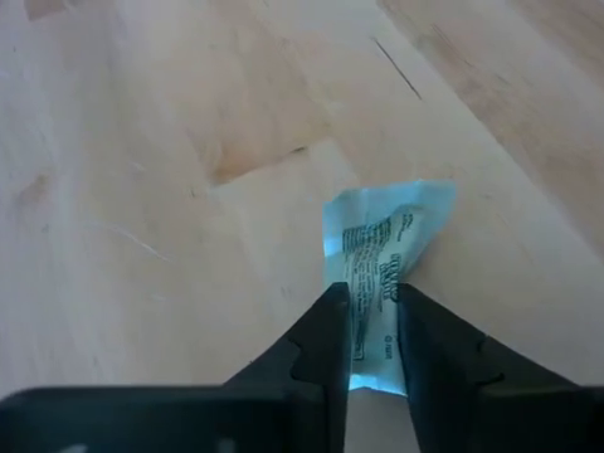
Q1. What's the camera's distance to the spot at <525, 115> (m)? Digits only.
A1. 0.130

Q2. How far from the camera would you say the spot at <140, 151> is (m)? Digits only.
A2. 0.146

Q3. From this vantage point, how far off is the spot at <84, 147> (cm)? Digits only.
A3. 15.0

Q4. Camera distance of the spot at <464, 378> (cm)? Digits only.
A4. 5.9

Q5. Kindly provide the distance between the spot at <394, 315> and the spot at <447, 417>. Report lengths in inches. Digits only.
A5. 1.3

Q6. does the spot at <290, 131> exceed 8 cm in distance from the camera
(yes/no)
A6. yes

